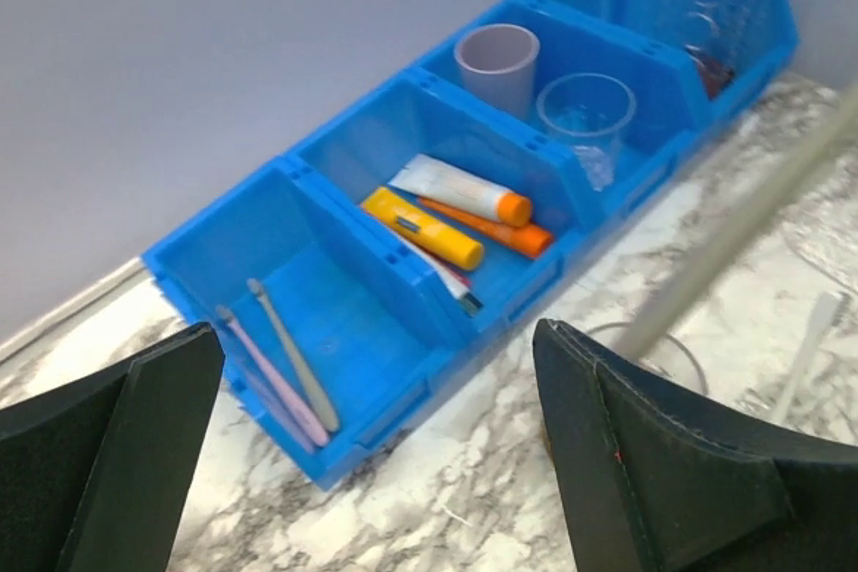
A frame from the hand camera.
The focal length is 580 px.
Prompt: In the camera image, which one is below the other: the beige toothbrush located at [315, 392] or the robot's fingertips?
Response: The beige toothbrush located at [315, 392]

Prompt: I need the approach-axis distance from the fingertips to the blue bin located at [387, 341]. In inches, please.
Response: Approximately 7.6 inches

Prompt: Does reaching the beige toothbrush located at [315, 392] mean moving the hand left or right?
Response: Left

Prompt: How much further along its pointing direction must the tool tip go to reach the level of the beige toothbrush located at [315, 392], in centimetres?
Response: Approximately 14.8 centimetres

